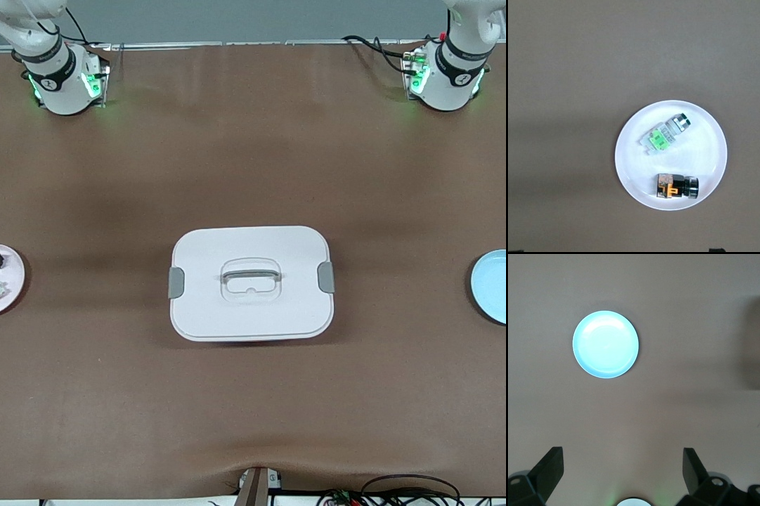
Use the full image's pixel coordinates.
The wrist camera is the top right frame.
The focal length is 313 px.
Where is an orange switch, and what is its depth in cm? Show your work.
Position in the image: (676, 186)
Endpoints: (657, 185), (698, 187)
Size in the image = sqrt((698 - 657)**2 + (187 - 185)**2) = 41 px
True size ~ 6.5 cm
Distance = focal length * true size / size in the image = 313 * 6.5 / 41 = 49.6 cm
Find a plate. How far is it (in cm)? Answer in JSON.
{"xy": [704, 149], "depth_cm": 52.1}
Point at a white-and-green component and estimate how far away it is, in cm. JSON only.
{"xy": [660, 140], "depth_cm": 48.9}
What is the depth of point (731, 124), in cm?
52.0
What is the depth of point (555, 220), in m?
0.533
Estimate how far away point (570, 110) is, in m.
0.504
